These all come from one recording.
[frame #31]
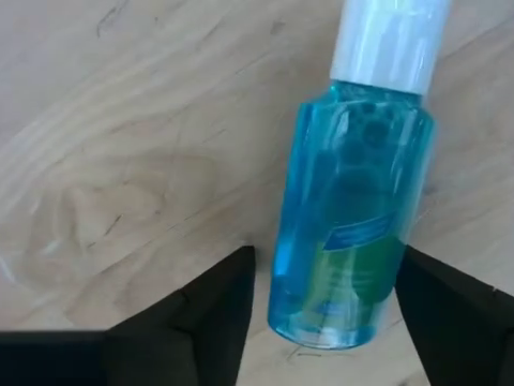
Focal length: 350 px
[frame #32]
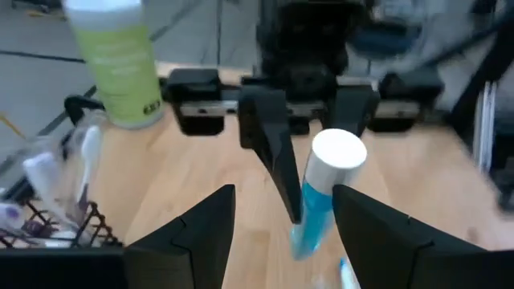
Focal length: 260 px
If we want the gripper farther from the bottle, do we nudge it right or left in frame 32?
right

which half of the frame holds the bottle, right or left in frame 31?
right

